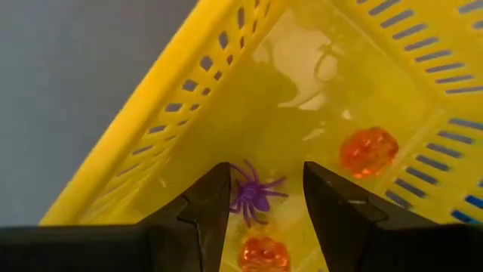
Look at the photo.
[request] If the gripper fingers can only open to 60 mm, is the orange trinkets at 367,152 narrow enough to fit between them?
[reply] Yes.
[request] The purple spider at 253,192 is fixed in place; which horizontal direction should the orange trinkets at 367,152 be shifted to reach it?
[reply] Left.
